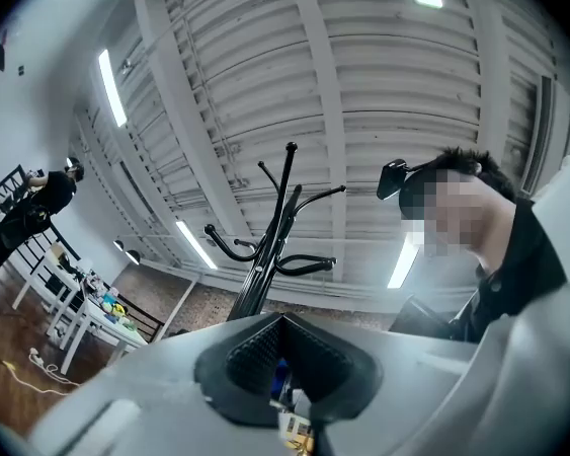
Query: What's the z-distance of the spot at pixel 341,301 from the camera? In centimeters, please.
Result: 267.8 cm.
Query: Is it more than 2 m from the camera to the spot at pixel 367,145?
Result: No.
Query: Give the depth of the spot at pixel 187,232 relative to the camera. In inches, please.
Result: 89.0 in.
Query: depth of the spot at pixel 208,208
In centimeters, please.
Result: 265.2 cm.
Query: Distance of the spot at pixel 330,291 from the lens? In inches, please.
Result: 102.5 in.
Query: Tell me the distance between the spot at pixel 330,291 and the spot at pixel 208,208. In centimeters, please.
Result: 273.6 cm.
